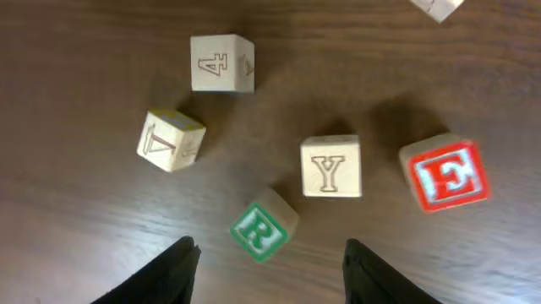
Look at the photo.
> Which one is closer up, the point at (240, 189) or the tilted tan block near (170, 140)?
tilted tan block near (170, 140)
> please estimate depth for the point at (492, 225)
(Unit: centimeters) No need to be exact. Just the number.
15
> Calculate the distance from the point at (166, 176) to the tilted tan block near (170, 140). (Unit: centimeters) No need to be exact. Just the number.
5
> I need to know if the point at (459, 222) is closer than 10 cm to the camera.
no
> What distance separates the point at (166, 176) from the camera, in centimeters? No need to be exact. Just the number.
22
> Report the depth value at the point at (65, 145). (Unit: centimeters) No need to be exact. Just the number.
24
